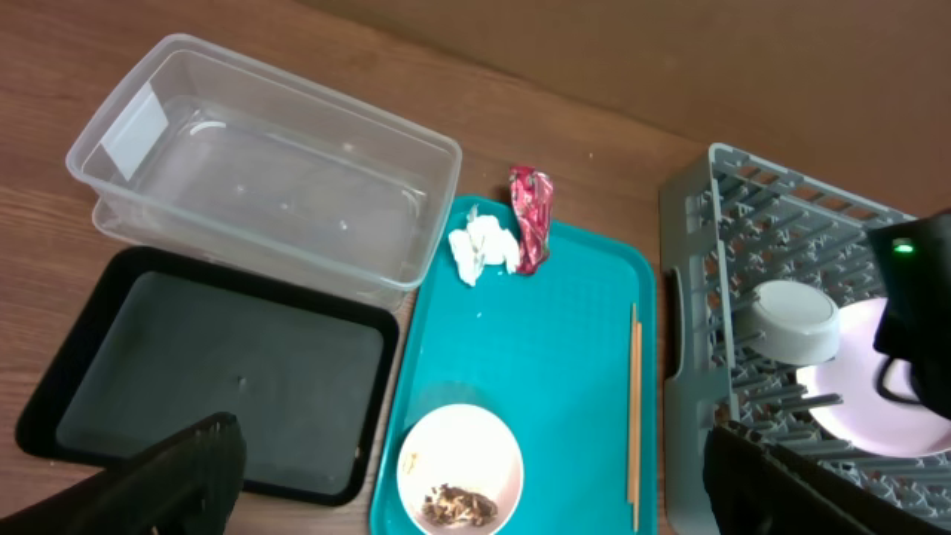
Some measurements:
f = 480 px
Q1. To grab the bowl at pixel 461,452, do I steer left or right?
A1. left

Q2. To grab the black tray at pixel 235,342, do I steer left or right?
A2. left

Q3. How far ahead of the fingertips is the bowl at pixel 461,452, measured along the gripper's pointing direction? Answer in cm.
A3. approximately 28.0 cm

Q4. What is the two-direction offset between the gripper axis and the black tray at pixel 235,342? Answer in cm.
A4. left: 23.6 cm, down: 19.8 cm

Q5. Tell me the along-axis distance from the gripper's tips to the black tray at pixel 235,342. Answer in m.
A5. approximately 0.317 m

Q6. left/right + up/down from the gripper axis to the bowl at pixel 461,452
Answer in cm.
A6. left: 1.6 cm, down: 30.4 cm

